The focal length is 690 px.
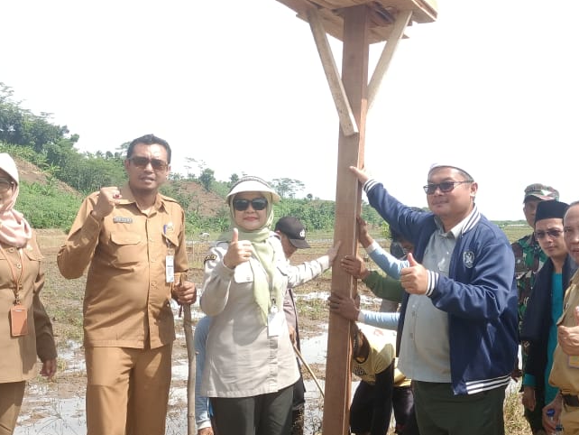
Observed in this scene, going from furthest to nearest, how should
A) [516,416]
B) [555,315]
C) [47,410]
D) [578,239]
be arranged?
[47,410]
[516,416]
[555,315]
[578,239]

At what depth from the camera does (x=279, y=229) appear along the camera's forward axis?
465 centimetres

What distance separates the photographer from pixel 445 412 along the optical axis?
3.24 meters

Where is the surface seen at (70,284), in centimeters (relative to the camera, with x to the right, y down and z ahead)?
(-622, 191, 1974)

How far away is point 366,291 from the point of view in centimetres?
1937

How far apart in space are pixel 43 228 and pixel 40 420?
33711mm

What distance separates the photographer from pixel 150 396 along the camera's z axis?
137 inches

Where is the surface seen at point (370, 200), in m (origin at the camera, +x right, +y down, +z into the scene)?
(0.44, -0.09, 3.76)

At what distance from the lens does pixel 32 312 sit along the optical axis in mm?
3529

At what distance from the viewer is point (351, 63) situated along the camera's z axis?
3963mm

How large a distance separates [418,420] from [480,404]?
1.18ft

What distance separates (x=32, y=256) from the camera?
3.50 metres

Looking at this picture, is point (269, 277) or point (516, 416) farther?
point (516, 416)

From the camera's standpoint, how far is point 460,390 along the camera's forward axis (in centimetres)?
313

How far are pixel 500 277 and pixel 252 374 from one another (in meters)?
1.30

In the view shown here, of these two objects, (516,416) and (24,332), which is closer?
(24,332)

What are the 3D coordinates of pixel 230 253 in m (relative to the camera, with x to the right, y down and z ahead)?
(-0.28, 0.17, 3.23)

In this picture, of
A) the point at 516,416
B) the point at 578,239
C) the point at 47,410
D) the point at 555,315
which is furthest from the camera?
the point at 47,410

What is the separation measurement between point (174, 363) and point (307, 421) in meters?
3.84

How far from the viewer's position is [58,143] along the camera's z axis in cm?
6689

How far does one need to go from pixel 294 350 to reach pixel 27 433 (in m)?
4.80

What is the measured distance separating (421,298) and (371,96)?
4.07ft
